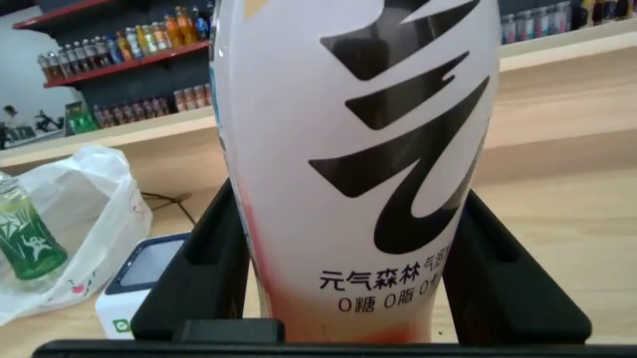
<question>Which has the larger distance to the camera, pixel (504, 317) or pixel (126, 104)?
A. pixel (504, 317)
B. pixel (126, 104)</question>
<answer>B</answer>
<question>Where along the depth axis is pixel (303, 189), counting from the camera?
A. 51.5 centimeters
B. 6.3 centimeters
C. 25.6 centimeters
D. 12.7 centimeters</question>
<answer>B</answer>
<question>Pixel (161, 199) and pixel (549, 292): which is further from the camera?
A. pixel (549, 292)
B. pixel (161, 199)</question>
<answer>B</answer>
